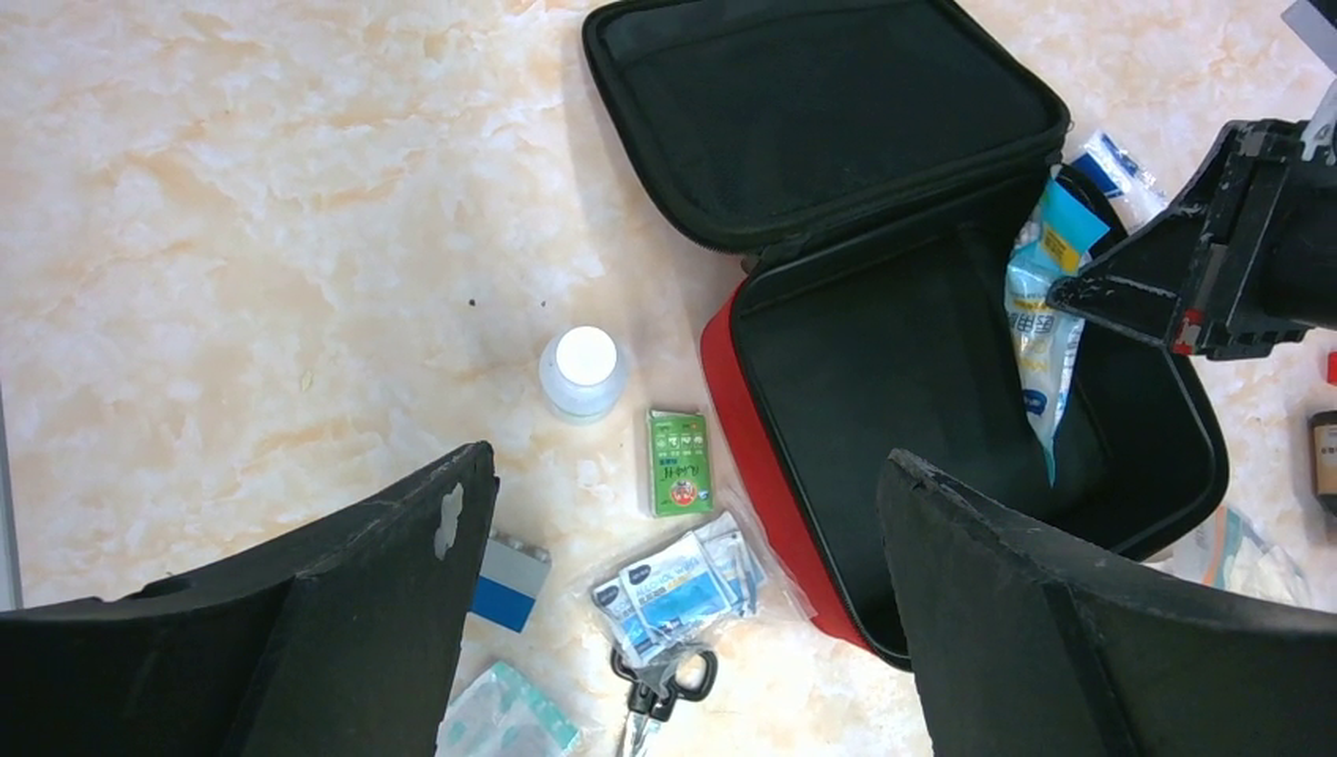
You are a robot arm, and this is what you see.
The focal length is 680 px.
Does the small green box fit in 6 centimetres of space side to side? True or false?
=> True.
Check the length of the small green box. Measure in cm. Just the number.
=> 6
How long would a straight line from the white bottle near column 582, row 363 to the kit near column 842, row 134 be in cm? Just the number.
=> 20
